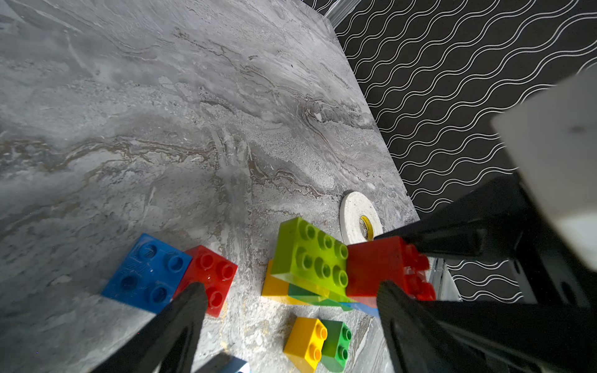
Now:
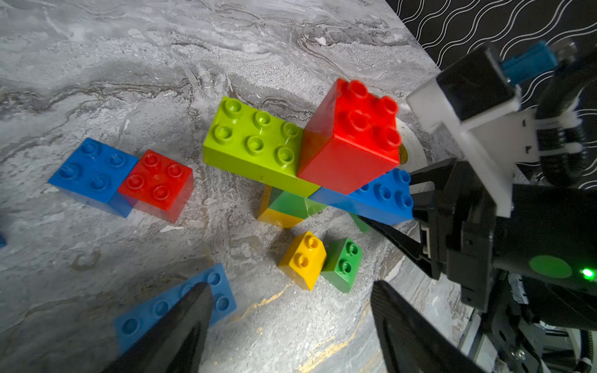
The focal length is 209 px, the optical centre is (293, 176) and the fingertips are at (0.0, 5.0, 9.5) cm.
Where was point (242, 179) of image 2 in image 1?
[258, 258]
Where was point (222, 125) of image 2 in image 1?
[304, 253]
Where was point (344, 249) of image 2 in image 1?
[341, 335]
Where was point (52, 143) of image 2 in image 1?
[65, 214]
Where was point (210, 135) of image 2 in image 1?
[295, 261]
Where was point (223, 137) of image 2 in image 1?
[305, 266]
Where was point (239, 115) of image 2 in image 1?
[312, 240]
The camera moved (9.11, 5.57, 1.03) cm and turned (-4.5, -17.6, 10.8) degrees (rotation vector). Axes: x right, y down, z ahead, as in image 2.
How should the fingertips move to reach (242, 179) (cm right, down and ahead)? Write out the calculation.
Match in image 1: (258, 258)
Lens distortion: small
Without the rotation = (258, 258) rotated by (4.5, 17.6, -10.8) degrees = (337, 239)
Parallax in x = 337 - 242 = 95 px
Pixels from centre = 337 - 293 = 44 px
Depth = (focal length * move right - pixels from centre * move ahead) / parallax = (209 * 9.11 - 44 * 1.03) / 95 = (1903.99 - 45.32) / 95 = 1858.67 / 95 = 19.6 cm
Right of the camera = (x - centre x) * depth / focal length = (242 - 293) * 19.6 / 209 = -4.8 cm
Down from the camera = (y - centre y) * depth / focal length = (179 - 176) * 19.6 / 209 = 0.3 cm
From the fingertips = (right, down, depth) - fingertips = (-4.8, 0.3, 19.6) - (0.0, 5.0, 9.5) = (-4.8, -4.7, 10.1) cm
Between the fingers? no
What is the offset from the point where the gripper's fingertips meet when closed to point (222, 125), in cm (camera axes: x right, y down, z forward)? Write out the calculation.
Match in image 1: (304, 253)
Lens distortion: small
Without the rotation = (304, 253) rotated by (4.5, 17.6, -10.8) degrees = (384, 230)
Parallax in x = 384 - 222 = 162 px
Pixels from centre = 384 - 293 = 91 px
Depth = (focal length * move right - pixels from centre * move ahead) / parallax = (209 * 9.11 - 91 * 1.03) / 162 = (1903.99 - 93.73) / 162 = 1810.26 / 162 = 11.2 cm
Right of the camera = (x - centre x) * depth / focal length = (222 - 293) * 11.2 / 209 = -3.8 cm
Down from the camera = (y - centre y) * depth / focal length = (125 - 176) * 11.2 / 209 = -2.7 cm
From the fingertips = (right, down, depth) - fingertips = (-3.8, -2.7, 11.2) - (0.0, 5.0, 9.5) = (-3.8, -7.7, 1.7) cm
Between the fingers? no
